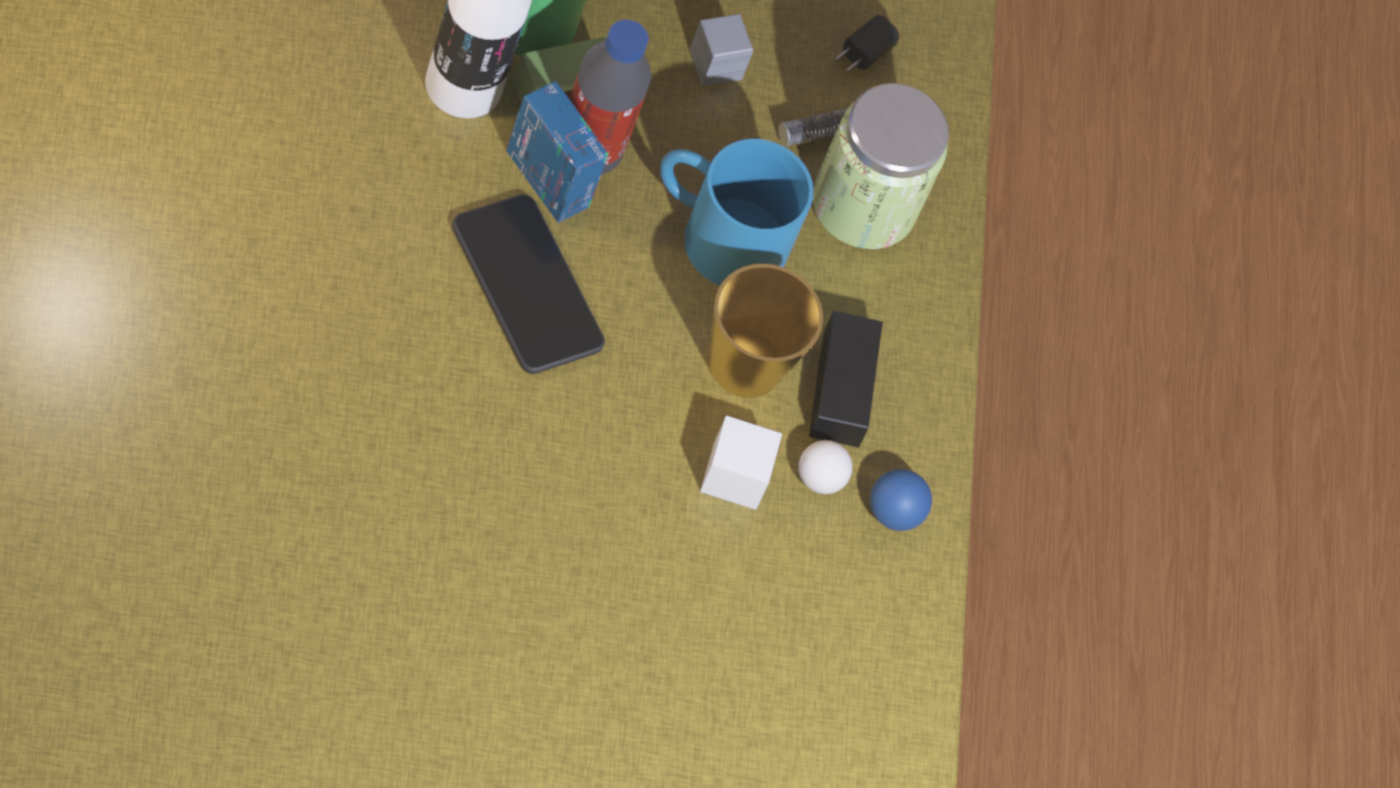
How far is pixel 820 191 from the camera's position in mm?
3812

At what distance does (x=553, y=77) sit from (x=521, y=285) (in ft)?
0.555

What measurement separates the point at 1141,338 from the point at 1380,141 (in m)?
0.357

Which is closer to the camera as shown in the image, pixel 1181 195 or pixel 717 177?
pixel 717 177

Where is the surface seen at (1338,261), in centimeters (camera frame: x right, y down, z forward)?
(62.0, -12.9, 483.1)

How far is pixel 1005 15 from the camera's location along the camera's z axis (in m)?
4.887

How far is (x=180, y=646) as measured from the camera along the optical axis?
3560mm

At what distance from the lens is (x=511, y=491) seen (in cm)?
367.2

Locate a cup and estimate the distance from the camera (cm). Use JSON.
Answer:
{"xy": [761, 328], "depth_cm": 376.5}

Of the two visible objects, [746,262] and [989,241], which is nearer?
[746,262]

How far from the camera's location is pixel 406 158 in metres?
3.787

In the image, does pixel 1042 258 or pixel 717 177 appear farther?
pixel 1042 258

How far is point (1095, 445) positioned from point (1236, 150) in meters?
0.376

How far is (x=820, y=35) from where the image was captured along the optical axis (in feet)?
12.846

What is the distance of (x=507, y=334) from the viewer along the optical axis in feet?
12.223

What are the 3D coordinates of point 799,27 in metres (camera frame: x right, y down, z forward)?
(0.078, -0.288, 3.915)

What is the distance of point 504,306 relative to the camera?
3734 millimetres

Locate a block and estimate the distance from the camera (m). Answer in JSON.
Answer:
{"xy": [721, 50], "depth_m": 3.834}

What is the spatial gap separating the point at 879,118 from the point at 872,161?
1.46 inches
